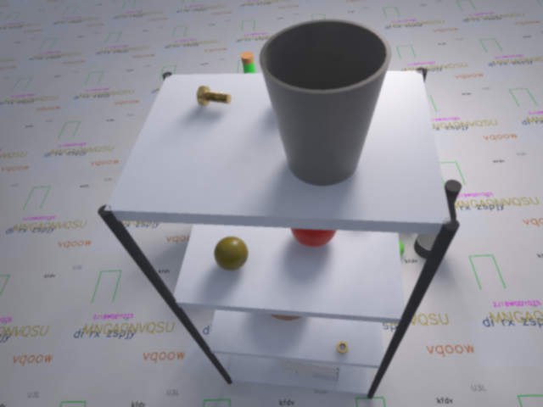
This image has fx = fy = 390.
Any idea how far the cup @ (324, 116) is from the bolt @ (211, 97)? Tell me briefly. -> Just about 174 mm.
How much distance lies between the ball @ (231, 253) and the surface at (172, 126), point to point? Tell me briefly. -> Around 163 mm, point to point.
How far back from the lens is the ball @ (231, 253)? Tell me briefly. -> Somewhere near 461 mm.
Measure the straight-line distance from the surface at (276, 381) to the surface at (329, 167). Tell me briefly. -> Just about 597 mm.
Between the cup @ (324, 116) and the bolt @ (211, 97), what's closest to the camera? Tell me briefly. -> It looks like the cup is nearer.
